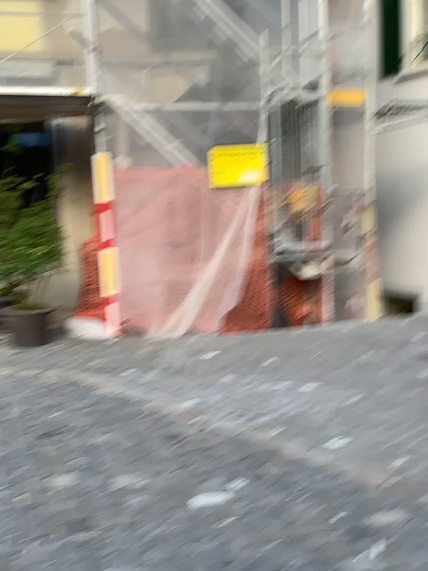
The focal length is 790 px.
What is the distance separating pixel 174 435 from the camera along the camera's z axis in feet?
15.1

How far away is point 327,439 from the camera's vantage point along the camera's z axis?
4419 mm

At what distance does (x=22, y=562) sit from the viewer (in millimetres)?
2850

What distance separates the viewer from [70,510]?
11.1 ft

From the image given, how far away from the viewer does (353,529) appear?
10.1 feet

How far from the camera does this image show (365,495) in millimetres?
3459

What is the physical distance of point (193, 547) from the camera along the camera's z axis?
2934 millimetres

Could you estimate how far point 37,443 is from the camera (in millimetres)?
4473
